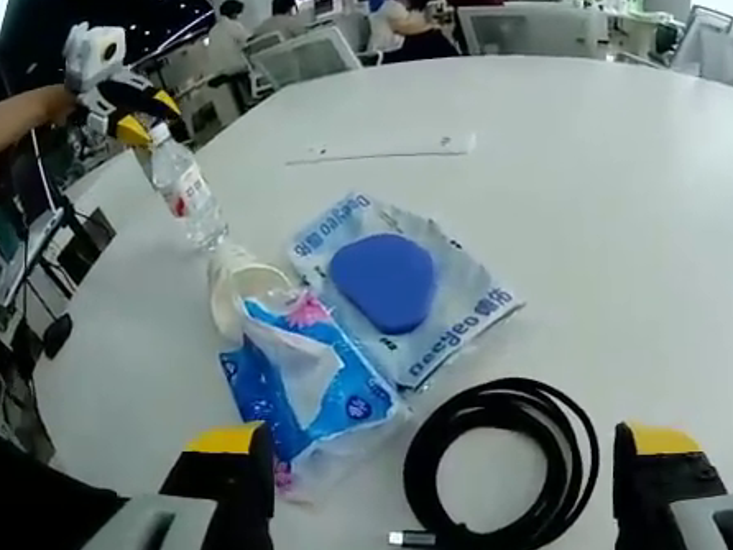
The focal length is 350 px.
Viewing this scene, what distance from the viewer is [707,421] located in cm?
13.5

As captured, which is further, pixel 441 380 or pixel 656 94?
pixel 656 94

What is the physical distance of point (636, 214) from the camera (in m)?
0.28

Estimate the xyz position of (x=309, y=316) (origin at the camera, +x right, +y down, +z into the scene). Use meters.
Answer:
(-0.045, 0.032, 0.268)

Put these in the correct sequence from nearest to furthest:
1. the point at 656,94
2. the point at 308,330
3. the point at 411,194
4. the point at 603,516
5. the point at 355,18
the point at 603,516 → the point at 308,330 → the point at 411,194 → the point at 656,94 → the point at 355,18

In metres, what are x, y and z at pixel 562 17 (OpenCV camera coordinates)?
(0.530, -0.776, 0.694)

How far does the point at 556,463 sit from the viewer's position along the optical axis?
16.1cm

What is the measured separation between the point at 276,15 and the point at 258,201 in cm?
291.0

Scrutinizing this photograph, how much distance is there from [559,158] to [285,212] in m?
0.37

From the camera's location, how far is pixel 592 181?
1.087 ft

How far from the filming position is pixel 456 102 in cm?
58.2

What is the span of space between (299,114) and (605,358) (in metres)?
0.83

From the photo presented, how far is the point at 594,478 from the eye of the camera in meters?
0.14

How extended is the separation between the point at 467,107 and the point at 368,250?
0.40m

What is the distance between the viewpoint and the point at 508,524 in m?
0.15

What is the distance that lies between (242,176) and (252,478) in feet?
2.02

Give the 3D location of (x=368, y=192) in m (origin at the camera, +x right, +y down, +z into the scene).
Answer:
(0.002, -0.103, 0.431)

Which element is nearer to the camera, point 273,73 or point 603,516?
point 603,516

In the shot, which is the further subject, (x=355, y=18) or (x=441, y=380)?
(x=355, y=18)

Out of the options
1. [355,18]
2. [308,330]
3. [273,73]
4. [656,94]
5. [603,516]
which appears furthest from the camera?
[355,18]

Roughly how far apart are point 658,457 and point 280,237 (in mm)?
416

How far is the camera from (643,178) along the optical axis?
0.31 m

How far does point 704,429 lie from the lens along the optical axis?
0.13 m
